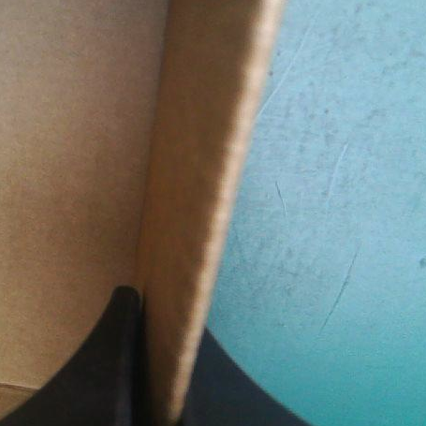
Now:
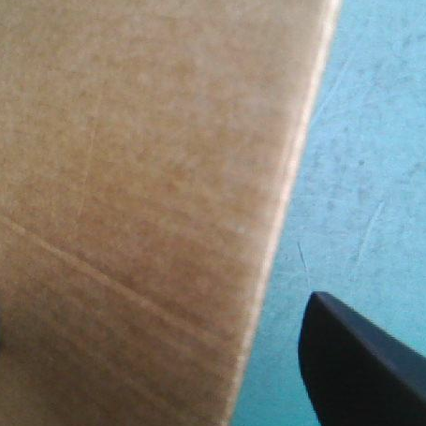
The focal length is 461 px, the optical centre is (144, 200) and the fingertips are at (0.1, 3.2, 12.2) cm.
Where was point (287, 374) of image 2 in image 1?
[272, 295]
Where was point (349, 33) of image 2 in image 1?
[309, 3]
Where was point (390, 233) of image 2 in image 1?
[355, 170]
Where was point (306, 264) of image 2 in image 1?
[283, 200]
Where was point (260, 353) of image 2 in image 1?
[248, 279]
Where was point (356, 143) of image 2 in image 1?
[321, 95]
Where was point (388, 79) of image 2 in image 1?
[344, 40]
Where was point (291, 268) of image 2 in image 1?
[271, 204]
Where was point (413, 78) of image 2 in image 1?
[366, 38]
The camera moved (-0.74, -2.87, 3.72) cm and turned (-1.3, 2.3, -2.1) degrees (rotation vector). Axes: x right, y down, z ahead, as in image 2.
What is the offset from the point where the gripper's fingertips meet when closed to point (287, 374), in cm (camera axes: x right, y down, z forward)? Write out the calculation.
In image 1: (272, 295)
Lens distortion: small
With the camera's turn undone = (272, 295) rotated by (1.3, -2.3, 2.1) degrees = (248, 287)
Parallax in y = 287 - 374 = -87 px
Pixels from centre = 287 - 200 = 87 px
Depth = (focal length × move down - pixels from centre × move ahead) / parallax = (461 × (-2.87) - 87 × 3.72) / (-87) = (-1323.07 - 323.64) / (-87) = -1646.71 / (-87) = 18.9 cm
Right of the camera = (x - centre x) × depth / focal length = (287 - 144) × 18.9 / 461 = 5.9 cm
Down from the camera = (y - centre y) × depth / focal length = (374 - 200) × 18.9 / 461 = 7.1 cm
Offset = (right, down, depth) - fingertips = (5.9, 7.1, 18.9) - (0.1, 3.2, 12.2) = (5.8, 3.9, 6.7) cm
Between the fingers? no
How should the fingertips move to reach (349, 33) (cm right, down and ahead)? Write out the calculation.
In image 1: (309, 3)
Lens distortion: small
With the camera's turn undone = (309, 3) rotated by (1.3, -2.3, 2.1) degrees = (297, -1)
Parallax in x = 297 - 349 = -52 px
Pixels from centre = 297 - 144 = 153 px
Depth = (focal length × move right - pixels from centre × move ahead) / parallax = (461 × (-0.74) - 153 × 3.72) / (-52) = (-341.14 - 569.16) / (-52) = -910.3 / (-52) = 17.5 cm
Right of the camera = (x - centre x) × depth / focal length = (349 - 144) × 17.5 / 461 = 7.8 cm
Down from the camera = (y - centre y) × depth / focal length = (33 - 200) × 17.5 / 461 = -6.3 cm
Offset = (right, down, depth) - fingertips = (7.8, -6.3, 17.5) - (0.1, 3.2, 12.2) = (7.7, -9.5, 5.3) cm
Between the fingers? no
